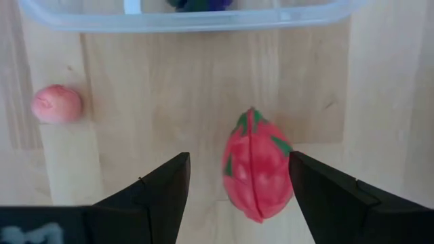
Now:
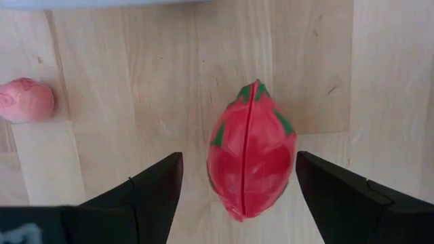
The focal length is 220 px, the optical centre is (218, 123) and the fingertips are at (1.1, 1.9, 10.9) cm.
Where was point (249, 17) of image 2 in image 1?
[259, 41]
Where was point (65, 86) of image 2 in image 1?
[91, 92]
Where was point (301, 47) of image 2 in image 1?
[303, 67]
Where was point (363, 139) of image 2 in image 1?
[356, 148]
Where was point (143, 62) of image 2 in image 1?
[163, 75]
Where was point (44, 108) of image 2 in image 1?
[73, 112]
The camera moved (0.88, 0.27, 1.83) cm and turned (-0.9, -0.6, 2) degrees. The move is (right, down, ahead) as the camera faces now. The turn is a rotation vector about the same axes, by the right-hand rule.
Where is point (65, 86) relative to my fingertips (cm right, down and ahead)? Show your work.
In image 1: (91, 92)
Lens distortion: small
With the camera's turn undone = (91, 92) rotated by (0.9, 0.6, -2) degrees = (93, 93)
Shift in x = 93 − 65 = 28 px
Pixels from centre = 93 − 218 = -125 px
Depth = (focal length × move right − pixels from centre × move ahead) ÷ shift = (220 × 0.88 − (-125) × 1.83) ÷ 28 = (193.6 − (-228.75)) ÷ 28 = 422.35 ÷ 28 = 15.1 cm
Right of the camera = (x − centre x) × depth ÷ focal length = (65 − 218) × 15.1 ÷ 220 = -10.5 cm
Down from the camera = (y − centre y) × depth ÷ focal length = (86 − 123) × 15.1 ÷ 220 = -2.5 cm
Offset = (right, down, depth) − fingertips = (-10.5, -2.5, 15.1) − (1.1, 1.9, 10.9) = (-11.6, -4.4, 4.2) cm
If I closed now, would that point be between the fingertips? no
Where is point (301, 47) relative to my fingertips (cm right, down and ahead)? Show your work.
In image 1: (303, 67)
Lens distortion: small
With the camera's turn undone = (303, 67) rotated by (0.9, 0.6, -2) degrees = (304, 60)
Shift in y = 60 − 47 = 13 px
Pixels from centre = 60 − 123 = -63 px
Depth = (focal length × move down − pixels from centre × move ahead) ÷ shift = (220 × 0.27 − (-63) × 1.83) ÷ 13 = (59.4 − (-115.29)) ÷ 13 = 174.69 ÷ 13 = 13.4 cm
Right of the camera = (x − centre x) × depth ÷ focal length = (301 − 218) × 13.4 ÷ 220 = 5.1 cm
Down from the camera = (y − centre y) × depth ÷ focal length = (47 − 123) × 13.4 ÷ 220 = -4.6 cm
Offset = (right, down, depth) − fingertips = (5.1, -4.6, 13.4) − (1.1, 1.9, 10.9) = (4.0, -6.5, 2.5) cm
If I closed now, would that point be between the fingertips? no
